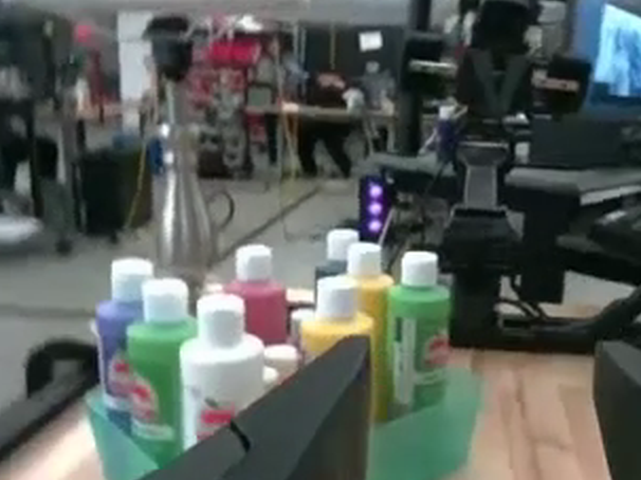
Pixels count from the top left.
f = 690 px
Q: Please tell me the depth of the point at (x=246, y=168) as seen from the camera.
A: I'd estimate 150.1 inches.
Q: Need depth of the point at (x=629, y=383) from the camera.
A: Roughly 3.4 inches from the viewpoint.
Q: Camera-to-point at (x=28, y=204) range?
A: Estimated at 132.9 inches.
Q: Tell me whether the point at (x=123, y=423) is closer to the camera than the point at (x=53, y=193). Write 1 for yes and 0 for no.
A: 1
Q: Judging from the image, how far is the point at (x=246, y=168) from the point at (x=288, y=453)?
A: Roughly 149.0 inches in a straight line.
